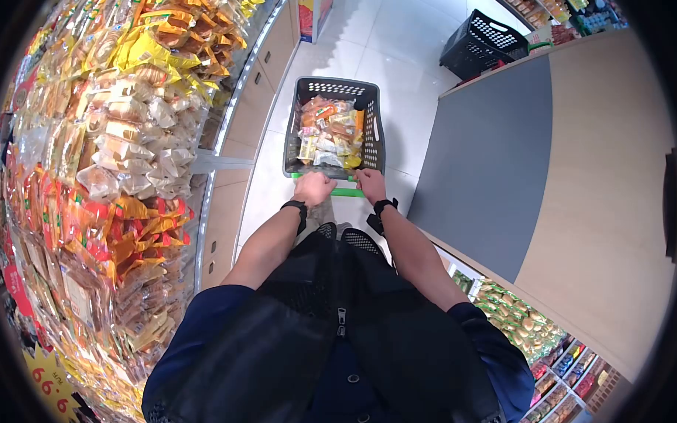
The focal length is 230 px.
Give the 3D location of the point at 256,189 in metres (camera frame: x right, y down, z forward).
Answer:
(-0.514, -0.138, 1.360)

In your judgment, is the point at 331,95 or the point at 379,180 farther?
the point at 331,95

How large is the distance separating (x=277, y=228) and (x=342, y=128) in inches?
30.59

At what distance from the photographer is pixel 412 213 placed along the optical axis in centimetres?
147.7

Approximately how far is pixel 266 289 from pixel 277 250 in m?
0.11

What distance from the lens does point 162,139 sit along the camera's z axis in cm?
38.1

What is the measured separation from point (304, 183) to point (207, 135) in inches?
15.14

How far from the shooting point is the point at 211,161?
0.71 meters

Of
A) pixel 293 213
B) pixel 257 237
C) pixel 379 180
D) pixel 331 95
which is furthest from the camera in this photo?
pixel 331 95

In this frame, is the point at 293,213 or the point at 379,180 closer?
the point at 293,213

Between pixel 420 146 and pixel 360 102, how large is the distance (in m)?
0.59

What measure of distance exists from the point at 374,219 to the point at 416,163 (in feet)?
3.29

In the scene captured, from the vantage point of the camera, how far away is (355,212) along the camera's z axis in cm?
150.7

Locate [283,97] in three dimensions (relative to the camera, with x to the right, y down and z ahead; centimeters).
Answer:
(-34.2, -70.7, 125.6)

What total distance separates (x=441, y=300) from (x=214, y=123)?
0.78m

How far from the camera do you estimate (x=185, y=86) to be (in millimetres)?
386

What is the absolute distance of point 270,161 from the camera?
4.257 ft

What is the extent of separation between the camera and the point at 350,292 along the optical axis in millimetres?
294

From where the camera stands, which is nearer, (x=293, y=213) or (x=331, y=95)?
(x=293, y=213)

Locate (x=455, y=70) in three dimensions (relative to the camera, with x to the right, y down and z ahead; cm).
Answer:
(88.8, -105.6, 130.8)

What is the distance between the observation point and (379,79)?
1327 millimetres

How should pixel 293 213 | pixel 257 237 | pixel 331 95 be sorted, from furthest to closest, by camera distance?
pixel 331 95
pixel 293 213
pixel 257 237

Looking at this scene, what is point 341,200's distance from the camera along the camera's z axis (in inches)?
57.81
